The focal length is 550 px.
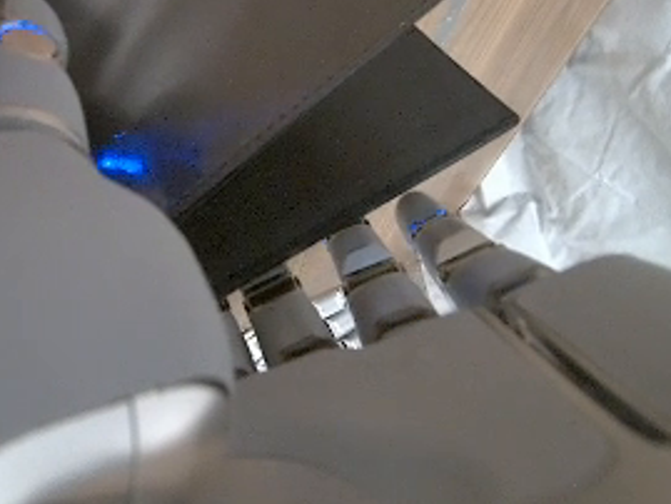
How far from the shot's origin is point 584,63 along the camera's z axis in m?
0.650

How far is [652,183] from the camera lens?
65.8 centimetres

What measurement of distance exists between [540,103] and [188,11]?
65.4cm

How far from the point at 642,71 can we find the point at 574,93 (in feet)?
0.267

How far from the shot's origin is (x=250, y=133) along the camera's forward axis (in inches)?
4.73

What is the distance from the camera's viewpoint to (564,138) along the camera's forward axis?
2.360ft

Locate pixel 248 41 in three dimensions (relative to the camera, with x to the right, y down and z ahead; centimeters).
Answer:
(-2.1, -4.7, 13.1)

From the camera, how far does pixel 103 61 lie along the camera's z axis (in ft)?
0.447

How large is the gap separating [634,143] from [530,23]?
208 millimetres

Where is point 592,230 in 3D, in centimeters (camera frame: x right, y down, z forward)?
(29.0, -2.6, 75.0)

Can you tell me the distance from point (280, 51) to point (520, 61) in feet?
1.577

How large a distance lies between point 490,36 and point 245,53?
38.9 centimetres

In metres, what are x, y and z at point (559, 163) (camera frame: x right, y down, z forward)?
(0.254, -0.100, 0.740)

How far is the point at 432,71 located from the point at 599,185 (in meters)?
0.570

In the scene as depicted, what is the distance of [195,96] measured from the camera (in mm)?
125

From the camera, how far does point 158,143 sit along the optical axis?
0.393ft

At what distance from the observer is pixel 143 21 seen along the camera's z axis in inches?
5.49

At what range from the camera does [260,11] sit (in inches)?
5.27
